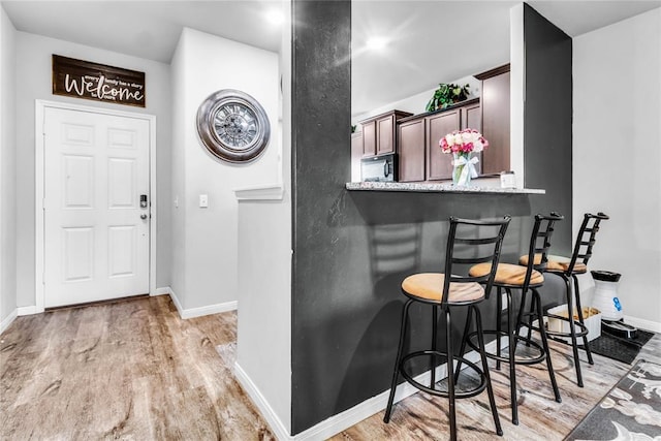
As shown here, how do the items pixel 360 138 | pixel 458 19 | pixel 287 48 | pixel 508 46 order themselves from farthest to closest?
pixel 360 138 > pixel 508 46 > pixel 458 19 > pixel 287 48

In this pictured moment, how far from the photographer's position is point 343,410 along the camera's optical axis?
5.02 feet

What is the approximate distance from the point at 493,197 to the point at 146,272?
11.6ft

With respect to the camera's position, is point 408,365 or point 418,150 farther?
point 418,150

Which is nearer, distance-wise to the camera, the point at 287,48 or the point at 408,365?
the point at 287,48

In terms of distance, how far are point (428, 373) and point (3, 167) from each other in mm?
3573

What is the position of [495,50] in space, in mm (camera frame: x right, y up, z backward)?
(1723, 1783, -3492)

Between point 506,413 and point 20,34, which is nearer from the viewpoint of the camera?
point 506,413

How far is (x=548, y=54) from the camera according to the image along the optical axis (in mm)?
2928

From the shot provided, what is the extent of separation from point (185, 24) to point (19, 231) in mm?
2450

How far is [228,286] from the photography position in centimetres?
329

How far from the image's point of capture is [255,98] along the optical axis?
339cm

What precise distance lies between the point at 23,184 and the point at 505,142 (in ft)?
15.1

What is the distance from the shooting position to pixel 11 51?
9.68ft

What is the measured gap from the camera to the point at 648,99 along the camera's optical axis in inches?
110

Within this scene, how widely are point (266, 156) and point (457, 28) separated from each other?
2.17 m

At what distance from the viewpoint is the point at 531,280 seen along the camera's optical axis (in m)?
1.72

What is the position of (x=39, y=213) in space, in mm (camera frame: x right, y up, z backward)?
(-2764, 69, -3174)

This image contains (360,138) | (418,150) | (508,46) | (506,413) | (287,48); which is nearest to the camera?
(287,48)

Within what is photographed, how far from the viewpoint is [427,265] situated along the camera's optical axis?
181 centimetres

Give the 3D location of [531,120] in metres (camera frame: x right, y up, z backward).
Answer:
(1.65, 0.82, -2.74)

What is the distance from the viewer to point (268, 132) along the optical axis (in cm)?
344

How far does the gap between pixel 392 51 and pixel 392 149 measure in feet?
4.55
